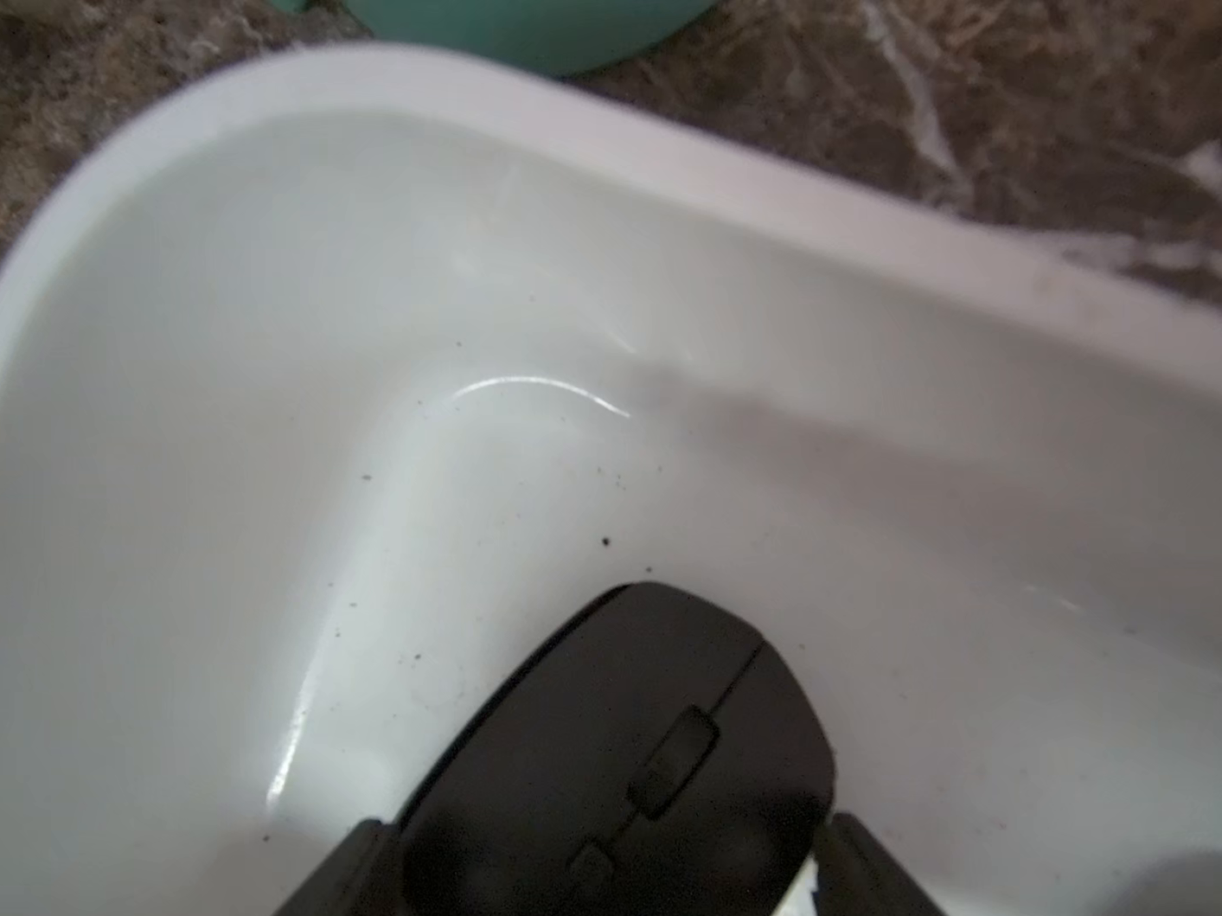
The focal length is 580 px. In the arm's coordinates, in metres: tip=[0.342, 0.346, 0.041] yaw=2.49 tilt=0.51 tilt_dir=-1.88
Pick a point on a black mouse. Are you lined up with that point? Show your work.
Black mouse: pixel (628, 763)
Where the gripper would land: (601, 852)
Gap right in the picture ≈ 0.004 m
Gap up in the picture ≈ 0.014 m
Picture right, in the arm's axes = (cos(yaw), sin(yaw)) = (cos(2.49), sin(2.49)) = (-0.795, 0.606)
Picture up, in the arm's axes = (-sin(yaw), cos(yaw)) = (-0.606, -0.795)
Move = gap right * picture right + gap up * picture up = 0.004 * (-0.795, 0.606) + 0.014 * (-0.606, -0.795) = (-0.012, -0.009) m
Goal = tip + move = (0.342, 0.346) + (-0.012, -0.009) = (0.330, 0.337) m
Length of the move = sqrt((-0.012)^2 + (-0.009)^2) = 0.015 m
Lined up (within 0.02 m)? 0.015 < 0.02, so yes
